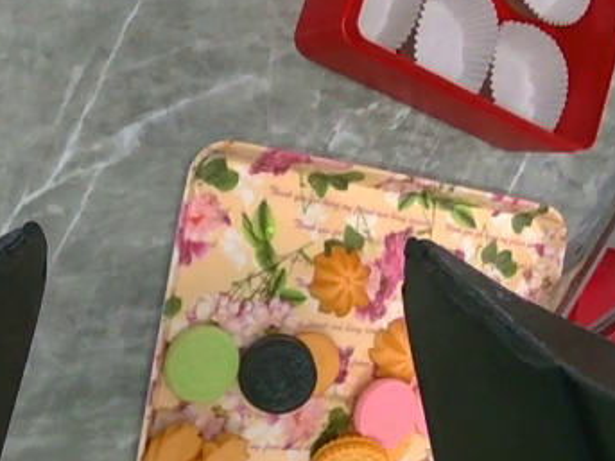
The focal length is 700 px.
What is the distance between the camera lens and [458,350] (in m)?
0.115

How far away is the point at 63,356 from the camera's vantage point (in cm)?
37.3

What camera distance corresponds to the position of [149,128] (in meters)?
0.381

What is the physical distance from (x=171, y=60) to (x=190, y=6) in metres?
0.033

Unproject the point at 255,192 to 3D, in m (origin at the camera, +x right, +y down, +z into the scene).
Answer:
(-0.031, -0.023, 0.414)

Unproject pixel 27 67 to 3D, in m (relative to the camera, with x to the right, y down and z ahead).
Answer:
(-0.144, -0.084, 0.345)

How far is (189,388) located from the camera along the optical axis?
1.307ft

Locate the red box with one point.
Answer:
(433, 95)

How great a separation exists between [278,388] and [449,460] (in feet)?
0.985

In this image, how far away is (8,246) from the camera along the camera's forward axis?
12.8 centimetres

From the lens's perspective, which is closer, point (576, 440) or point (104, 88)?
point (576, 440)

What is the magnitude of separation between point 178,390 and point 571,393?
341mm

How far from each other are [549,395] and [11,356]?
0.094 metres

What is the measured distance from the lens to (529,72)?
1.608 feet

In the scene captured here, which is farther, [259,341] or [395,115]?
[395,115]

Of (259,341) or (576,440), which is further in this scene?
(259,341)

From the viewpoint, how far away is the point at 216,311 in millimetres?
409

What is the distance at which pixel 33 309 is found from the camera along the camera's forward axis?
0.464 ft
